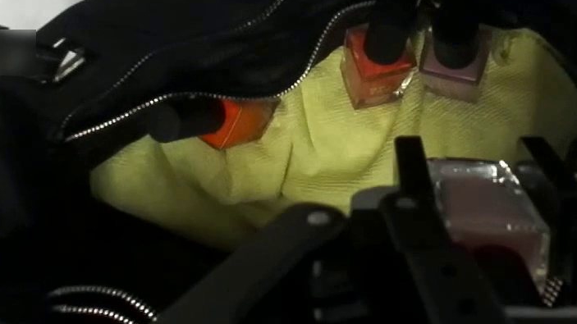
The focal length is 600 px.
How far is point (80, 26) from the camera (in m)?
0.220
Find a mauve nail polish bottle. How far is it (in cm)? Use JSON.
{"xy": [453, 62], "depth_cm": 24.7}
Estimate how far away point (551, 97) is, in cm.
27.2
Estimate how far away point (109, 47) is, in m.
0.231
